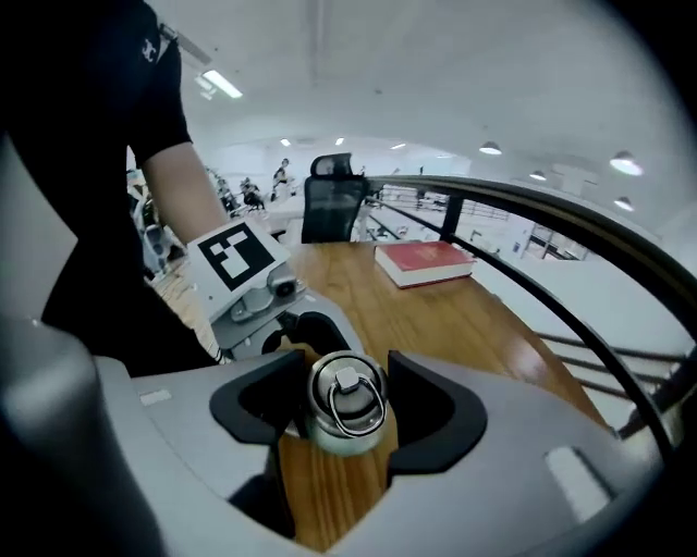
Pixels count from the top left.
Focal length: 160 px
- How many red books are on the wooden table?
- Just one.
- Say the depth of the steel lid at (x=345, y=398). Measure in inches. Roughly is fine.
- 3 in
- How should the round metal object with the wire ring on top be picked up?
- Close the jaws evenly around its sides and lift it straight up, keeping it upright.
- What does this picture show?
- A gripper's jaws are around a round metal object with a ring on top at a wooden table, with a red book, a black office chair and a railing beyond, and a person in dark clothes on the left.
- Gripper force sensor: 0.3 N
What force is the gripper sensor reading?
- The gripper force sensor reads 0.3 N.
